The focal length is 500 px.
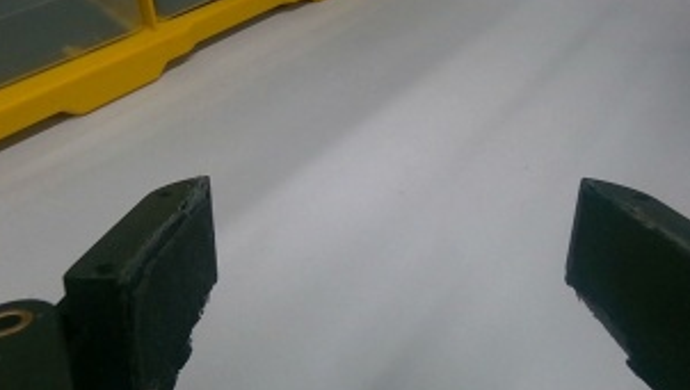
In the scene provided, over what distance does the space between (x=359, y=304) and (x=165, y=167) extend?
120 mm

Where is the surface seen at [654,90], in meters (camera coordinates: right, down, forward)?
(0.208, -0.071, 0.326)

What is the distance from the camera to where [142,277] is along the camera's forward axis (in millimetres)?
72

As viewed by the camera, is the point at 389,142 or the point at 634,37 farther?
the point at 634,37

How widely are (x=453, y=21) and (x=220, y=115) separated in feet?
0.643

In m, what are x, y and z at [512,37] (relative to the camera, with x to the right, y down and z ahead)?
(0.124, -0.116, 0.359)

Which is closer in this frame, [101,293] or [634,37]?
[101,293]

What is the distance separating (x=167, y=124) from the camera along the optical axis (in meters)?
0.270

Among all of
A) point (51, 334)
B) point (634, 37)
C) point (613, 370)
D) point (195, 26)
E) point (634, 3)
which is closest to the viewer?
point (51, 334)

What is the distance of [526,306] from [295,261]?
0.101 meters

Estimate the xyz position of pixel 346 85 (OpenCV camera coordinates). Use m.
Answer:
(0.001, -0.068, 0.306)

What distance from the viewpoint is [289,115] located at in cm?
28.3

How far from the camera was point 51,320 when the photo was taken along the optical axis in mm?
66

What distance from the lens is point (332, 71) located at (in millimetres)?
314

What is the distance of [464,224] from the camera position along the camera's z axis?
0.786ft

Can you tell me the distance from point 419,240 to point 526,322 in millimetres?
57

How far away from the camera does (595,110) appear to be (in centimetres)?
30.6

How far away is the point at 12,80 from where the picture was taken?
0.244 m

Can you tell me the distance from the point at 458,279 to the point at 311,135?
0.112 metres

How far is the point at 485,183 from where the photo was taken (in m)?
0.258

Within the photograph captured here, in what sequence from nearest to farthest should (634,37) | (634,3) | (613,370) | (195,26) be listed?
1. (613,370)
2. (195,26)
3. (634,37)
4. (634,3)

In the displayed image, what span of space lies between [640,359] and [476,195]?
0.608 ft

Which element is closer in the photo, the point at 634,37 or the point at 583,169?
the point at 583,169
